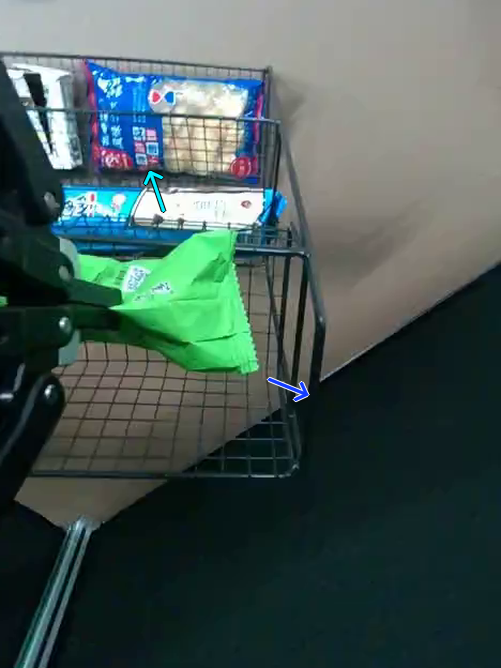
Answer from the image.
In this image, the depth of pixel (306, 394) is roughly 74 cm.
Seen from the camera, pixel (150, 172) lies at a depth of 51 cm.
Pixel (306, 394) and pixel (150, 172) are 44 cm apart.
